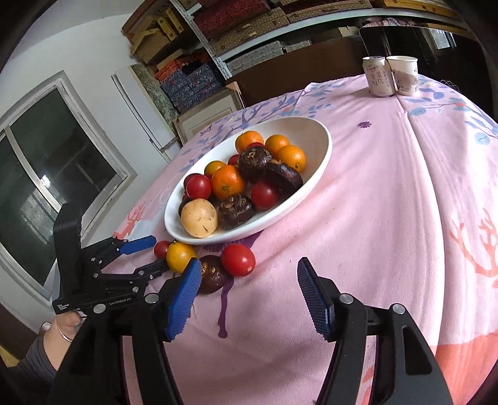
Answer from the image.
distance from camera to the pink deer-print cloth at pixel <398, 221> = 0.128 metres.
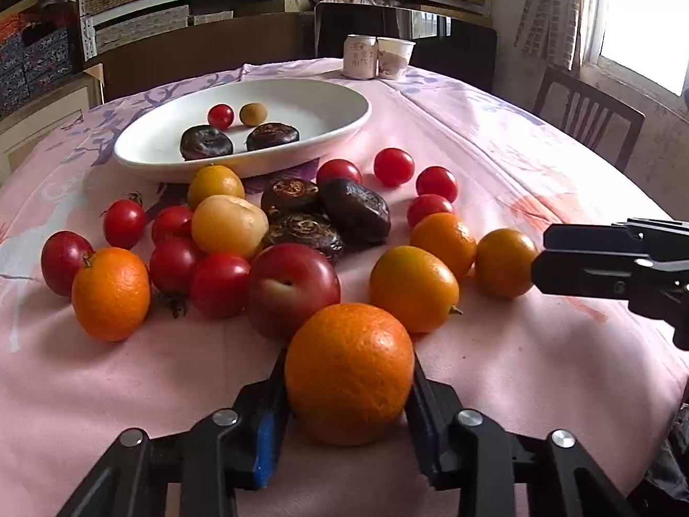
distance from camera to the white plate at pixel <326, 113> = 0.321 metres.
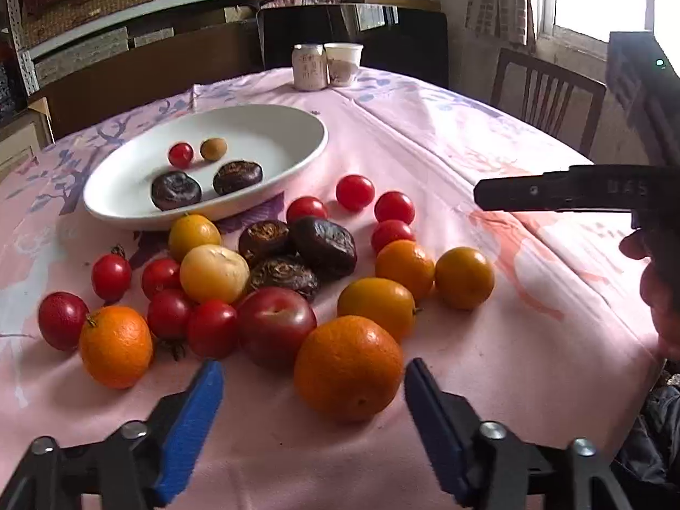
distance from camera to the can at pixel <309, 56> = 0.513 metres.
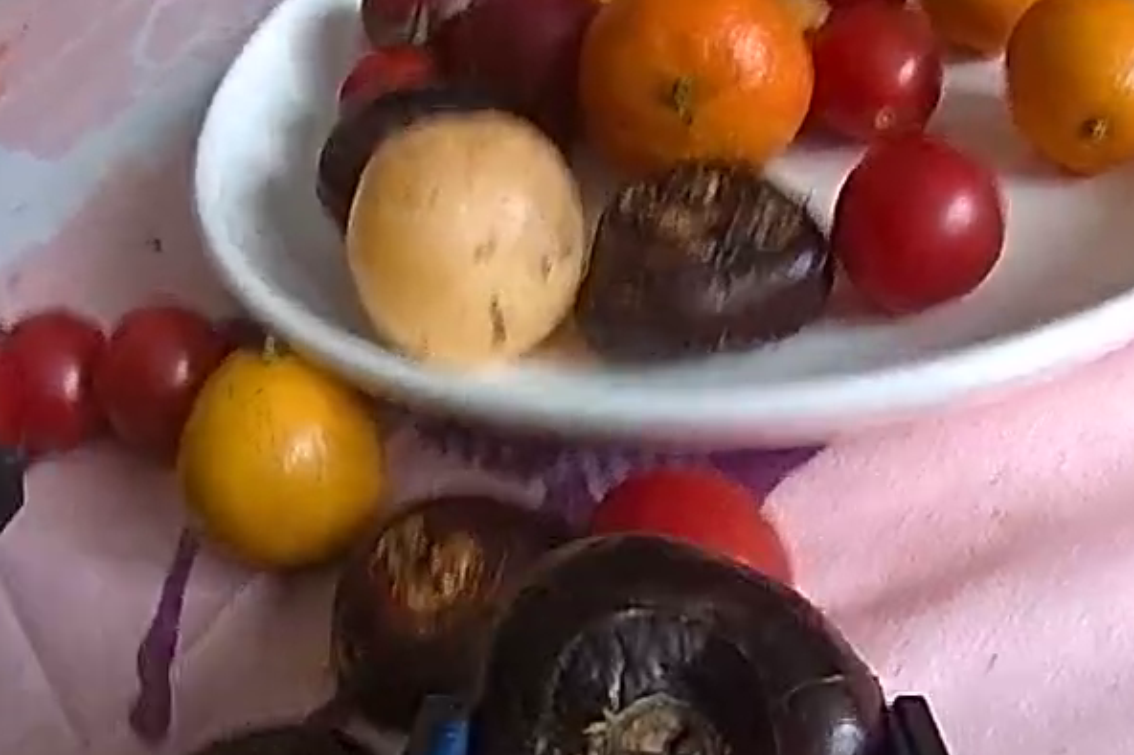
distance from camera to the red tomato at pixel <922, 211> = 0.190 metres.
